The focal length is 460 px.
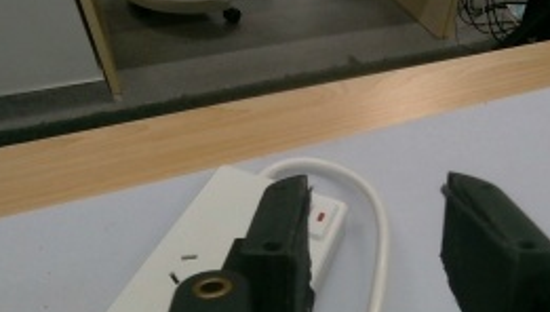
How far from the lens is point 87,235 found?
0.289 meters

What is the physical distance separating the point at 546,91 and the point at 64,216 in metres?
0.404

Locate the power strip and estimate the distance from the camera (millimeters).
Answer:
(199, 239), 254 millimeters

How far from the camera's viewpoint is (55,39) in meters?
1.334

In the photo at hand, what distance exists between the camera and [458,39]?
1.721m

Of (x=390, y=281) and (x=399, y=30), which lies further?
(x=399, y=30)

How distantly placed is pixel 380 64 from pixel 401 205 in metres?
1.370

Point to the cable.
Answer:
[382, 251]

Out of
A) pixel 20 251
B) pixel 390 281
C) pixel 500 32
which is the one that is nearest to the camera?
pixel 390 281

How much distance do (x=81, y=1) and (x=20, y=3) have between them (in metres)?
0.142

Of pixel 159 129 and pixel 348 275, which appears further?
pixel 159 129

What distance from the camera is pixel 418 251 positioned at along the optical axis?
273mm

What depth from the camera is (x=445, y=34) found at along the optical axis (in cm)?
170.9

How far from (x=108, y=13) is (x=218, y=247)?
5.997ft

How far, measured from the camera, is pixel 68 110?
1419mm

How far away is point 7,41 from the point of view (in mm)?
1304

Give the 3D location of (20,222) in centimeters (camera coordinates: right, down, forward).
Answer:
(-15.4, 4.1, 29.6)

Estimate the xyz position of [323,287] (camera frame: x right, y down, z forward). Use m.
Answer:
(0.028, 0.076, 0.258)

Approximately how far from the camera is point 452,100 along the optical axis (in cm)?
42.4
